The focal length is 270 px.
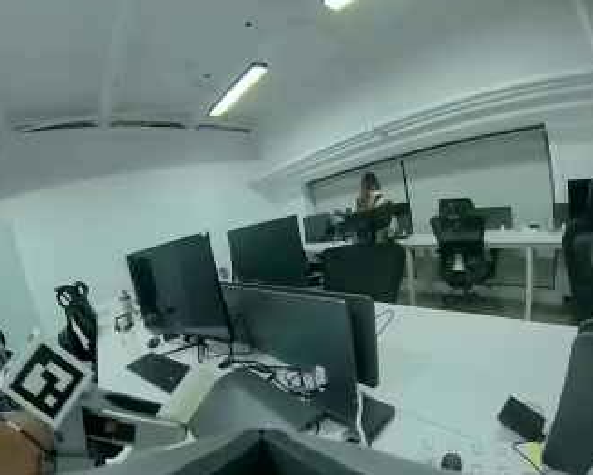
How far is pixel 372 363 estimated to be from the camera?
591 millimetres

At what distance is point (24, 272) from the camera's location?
2781 mm

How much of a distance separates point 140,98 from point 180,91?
1.991 ft

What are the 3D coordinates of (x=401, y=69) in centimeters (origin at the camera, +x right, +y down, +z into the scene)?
(128.0, -204.7, 314.4)

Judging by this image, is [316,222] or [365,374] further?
[316,222]

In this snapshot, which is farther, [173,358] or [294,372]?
[173,358]

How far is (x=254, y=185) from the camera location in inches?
210.73

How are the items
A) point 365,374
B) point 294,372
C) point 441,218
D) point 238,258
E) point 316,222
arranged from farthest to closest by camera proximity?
point 316,222, point 441,218, point 238,258, point 294,372, point 365,374

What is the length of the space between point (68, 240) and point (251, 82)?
330.9 centimetres

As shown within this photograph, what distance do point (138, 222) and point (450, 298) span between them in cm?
452.7

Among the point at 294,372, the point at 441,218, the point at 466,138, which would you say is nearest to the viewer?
the point at 294,372

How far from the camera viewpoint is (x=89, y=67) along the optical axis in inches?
102.26

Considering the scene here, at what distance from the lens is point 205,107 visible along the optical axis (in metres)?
4.327

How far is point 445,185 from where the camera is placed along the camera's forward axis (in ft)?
10.944

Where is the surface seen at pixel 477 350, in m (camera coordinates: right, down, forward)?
(0.545, 0.306, 0.698)

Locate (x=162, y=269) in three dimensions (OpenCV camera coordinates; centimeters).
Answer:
(-52.2, 11.0, 98.7)

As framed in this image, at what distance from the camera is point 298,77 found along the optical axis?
407.1cm

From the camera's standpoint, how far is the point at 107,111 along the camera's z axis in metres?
3.369

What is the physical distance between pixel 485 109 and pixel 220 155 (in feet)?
13.519

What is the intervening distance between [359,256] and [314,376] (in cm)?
93.8

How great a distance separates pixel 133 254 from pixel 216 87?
3766mm

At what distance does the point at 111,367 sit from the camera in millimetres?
969

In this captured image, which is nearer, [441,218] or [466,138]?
[441,218]
